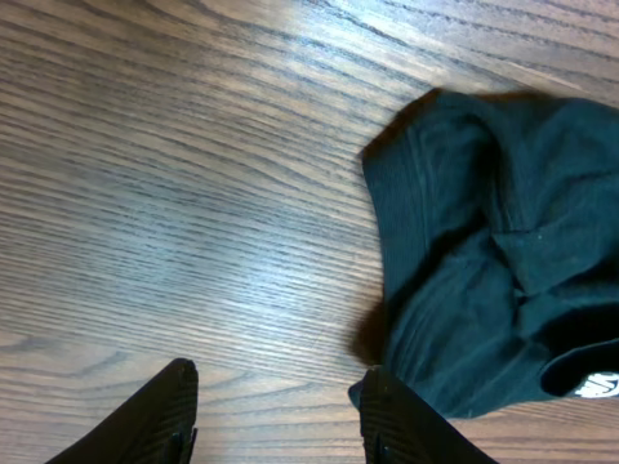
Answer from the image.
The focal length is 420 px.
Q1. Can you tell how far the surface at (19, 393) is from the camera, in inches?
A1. It's roughly 8 inches from the lens.

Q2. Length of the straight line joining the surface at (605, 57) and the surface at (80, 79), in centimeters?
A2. About 17 centimeters apart.

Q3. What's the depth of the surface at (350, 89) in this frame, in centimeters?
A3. 14 centimeters from the camera.

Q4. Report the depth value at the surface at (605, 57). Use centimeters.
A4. 15 centimeters from the camera.

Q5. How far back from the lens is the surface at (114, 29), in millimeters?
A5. Its depth is about 123 millimeters.

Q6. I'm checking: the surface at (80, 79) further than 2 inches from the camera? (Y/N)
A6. Y

